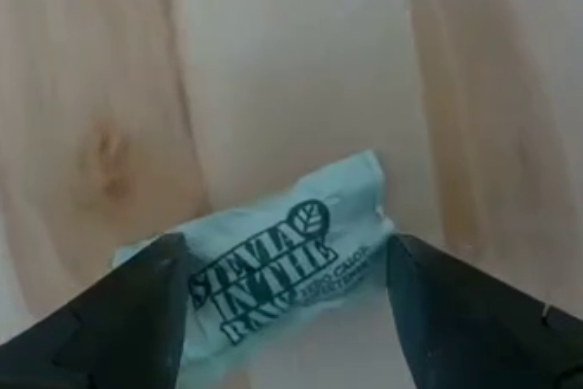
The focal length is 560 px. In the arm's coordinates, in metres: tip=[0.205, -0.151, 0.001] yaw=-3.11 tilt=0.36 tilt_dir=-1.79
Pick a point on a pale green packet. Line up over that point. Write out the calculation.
Pale green packet: at (289, 249)
Where the gripper would land: (290, 258)
Offset right in the image ≈ -0.001 m
Offset up in the image ≈ 0.002 m
Image right, in the arm's axes = (cos(yaw), sin(yaw)) = (cos(-3.11), sin(-3.11)) = (-1.000, -0.032)
Image up, in the arm's axes = (-sin(yaw), cos(yaw)) = (0.032, -1.000)
Move = offset right × image right + offset up × image up = -0.001 × (-1.000, -0.032) + 0.002 × (0.032, -1.000) = (0.001, -0.002) m
Target = tip + move = (0.205, -0.151) + (0.001, -0.002) = (0.206, -0.153) m
Distance to move = √(0.001² + (-0.002)²) = 0.002 m
Already lined up (within 0.02 m)? 0.002 < 0.02, so yes
